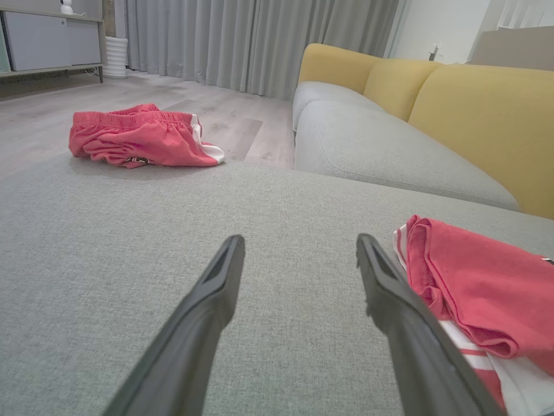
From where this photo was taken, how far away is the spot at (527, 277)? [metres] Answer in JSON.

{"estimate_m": 0.22}

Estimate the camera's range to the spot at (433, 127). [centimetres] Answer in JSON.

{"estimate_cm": 130}

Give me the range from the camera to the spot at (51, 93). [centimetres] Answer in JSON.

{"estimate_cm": 206}

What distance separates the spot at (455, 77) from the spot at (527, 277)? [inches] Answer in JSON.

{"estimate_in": 52}

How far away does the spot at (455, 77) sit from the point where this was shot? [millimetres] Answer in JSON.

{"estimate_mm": 1209}

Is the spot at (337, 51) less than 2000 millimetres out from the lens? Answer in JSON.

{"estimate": false}

